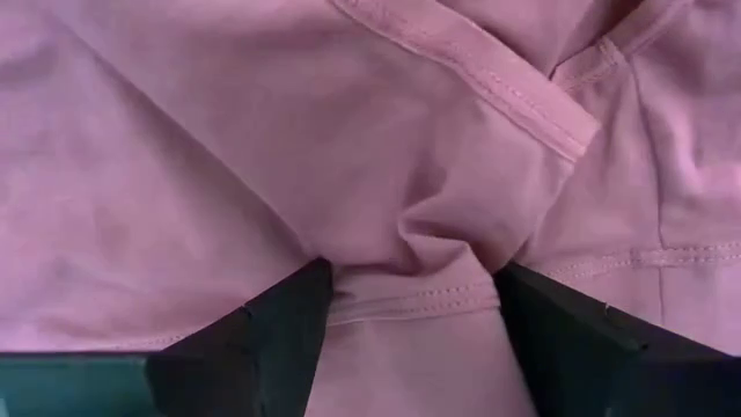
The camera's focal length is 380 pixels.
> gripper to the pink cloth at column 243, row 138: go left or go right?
Left for the pink cloth at column 243, row 138.
